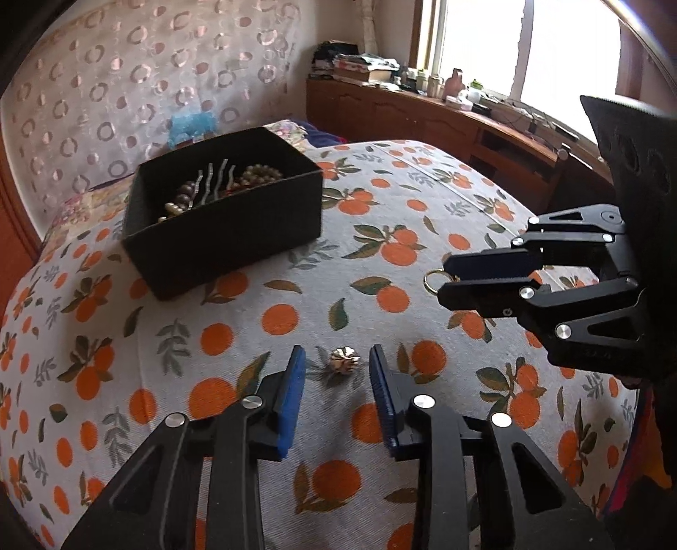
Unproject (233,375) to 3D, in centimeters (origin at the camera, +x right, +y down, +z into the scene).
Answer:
(-5.5, 4.6, 12.3)

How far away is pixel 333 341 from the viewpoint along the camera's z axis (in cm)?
14.1

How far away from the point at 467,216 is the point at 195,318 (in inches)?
10.00

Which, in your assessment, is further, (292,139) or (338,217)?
(292,139)

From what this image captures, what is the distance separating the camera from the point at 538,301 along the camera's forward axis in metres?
0.089

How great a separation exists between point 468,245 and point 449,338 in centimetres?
10.0

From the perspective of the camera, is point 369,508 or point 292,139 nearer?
point 369,508

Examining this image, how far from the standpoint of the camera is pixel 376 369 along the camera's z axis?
3.95 inches

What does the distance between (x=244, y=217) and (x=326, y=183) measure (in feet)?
0.428

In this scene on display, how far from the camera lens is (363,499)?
3.48 inches

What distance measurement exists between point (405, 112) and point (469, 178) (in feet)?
4.107

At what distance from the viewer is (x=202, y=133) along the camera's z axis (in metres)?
1.419

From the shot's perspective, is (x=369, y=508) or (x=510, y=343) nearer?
(x=369, y=508)

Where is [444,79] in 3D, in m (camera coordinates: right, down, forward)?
(0.671, -1.319, 1.148)

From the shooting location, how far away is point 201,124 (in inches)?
55.42

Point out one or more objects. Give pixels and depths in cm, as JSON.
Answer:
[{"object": "small flower brooch", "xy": [345, 360], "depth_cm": 12.9}]

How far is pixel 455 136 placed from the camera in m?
1.047

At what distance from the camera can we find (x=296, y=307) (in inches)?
6.02
